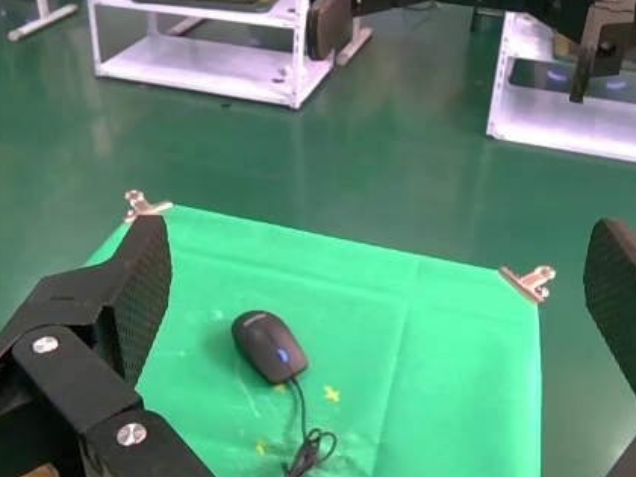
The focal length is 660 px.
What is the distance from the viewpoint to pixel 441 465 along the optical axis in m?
0.67

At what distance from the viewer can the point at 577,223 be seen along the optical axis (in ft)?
6.55

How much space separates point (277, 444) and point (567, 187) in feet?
5.78

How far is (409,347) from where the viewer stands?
31.14 inches

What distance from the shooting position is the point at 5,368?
0.355ft

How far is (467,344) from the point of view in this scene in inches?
31.49

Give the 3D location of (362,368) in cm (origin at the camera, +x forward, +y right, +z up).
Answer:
(76.3, 5.2, -14.8)

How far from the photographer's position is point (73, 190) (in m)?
2.08

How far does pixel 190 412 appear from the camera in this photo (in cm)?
70.9

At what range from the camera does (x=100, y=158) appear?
7.291ft

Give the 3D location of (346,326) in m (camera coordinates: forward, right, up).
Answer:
(0.818, 0.035, -0.107)

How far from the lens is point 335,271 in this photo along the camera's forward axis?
0.90m

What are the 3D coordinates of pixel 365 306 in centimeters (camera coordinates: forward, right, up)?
(84.6, 6.2, -8.6)
